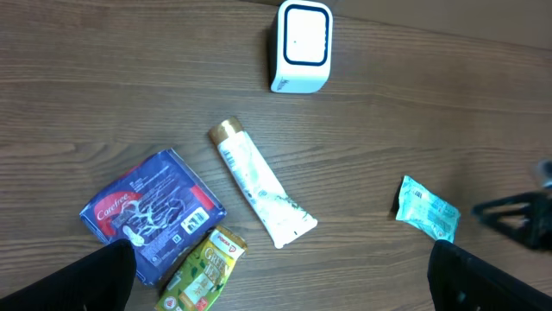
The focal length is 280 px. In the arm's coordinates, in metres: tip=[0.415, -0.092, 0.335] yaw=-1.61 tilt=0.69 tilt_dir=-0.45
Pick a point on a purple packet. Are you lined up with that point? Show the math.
Purple packet: at (158, 207)
Spot straight below the gripper: (207, 216)
Gap right in the picture ≈ -0.060 m
Gap up in the picture ≈ 0.011 m
Picture right, in the arm's axes = (cos(yaw), sin(yaw)) = (cos(-1.61), sin(-1.61)) = (-0.039, -0.999)
Picture up, in the arm's axes = (-sin(yaw), cos(yaw)) = (0.999, -0.039)
Move = gap right * picture right + gap up * picture up = -0.060 * (-0.039, -0.999) + 0.011 * (0.999, -0.039) = (0.013, 0.060) m
Goal = tip + move = (0.415, -0.092) + (0.013, 0.060) = (0.428, -0.032) m
Distance to move = sqrt(0.013^2 + 0.060^2) = 0.061 m
Lined up (within 0.02 m)? 0.061 >= 0.02, so no
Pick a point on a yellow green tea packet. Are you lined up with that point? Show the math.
Yellow green tea packet: at (200, 279)
Spot straight below the gripper: (207, 216)
Gap right in the picture ≈ -0.005 m
Gap up in the picture ≈ -0.081 m
Picture right, in the arm's axes = (cos(yaw), sin(yaw)) = (cos(-1.61), sin(-1.61)) = (-0.039, -0.999)
Picture up, in the arm's axes = (-sin(yaw), cos(yaw)) = (0.999, -0.039)
Move = gap right * picture right + gap up * picture up = -0.005 * (-0.039, -0.999) + (-0.081) * (0.999, -0.039) = (-0.081, 0.008) m
Goal = tip + move = (0.415, -0.092) + (-0.081, 0.008) = (0.334, -0.084) m
Distance to move = sqrt((-0.081)^2 + 0.008^2) = 0.081 m
Lined up (within 0.02 m)? 0.081 >= 0.02, so no
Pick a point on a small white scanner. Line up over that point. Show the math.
Small white scanner: at (299, 40)
Spot straight below the gripper: (207, 216)
Gap right in the picture ≈ 0.120 m
Gap up in the picture ≈ 0.259 m
Picture right, in the arm's axes = (cos(yaw), sin(yaw)) = (cos(-1.61), sin(-1.61)) = (-0.039, -0.999)
Picture up, in the arm's axes = (-sin(yaw), cos(yaw)) = (0.999, -0.039)
Move = gap right * picture right + gap up * picture up = 0.120 * (-0.039, -0.999) + 0.259 * (0.999, -0.039) = (0.254, -0.130) m
Goal = tip + move = (0.415, -0.092) + (0.254, -0.130) = (0.669, -0.222) m
Distance to move = sqrt(0.254^2 + (-0.130)^2) = 0.285 m
Lined up already (within 0.02 m)? 0.285 >= 0.02, so no
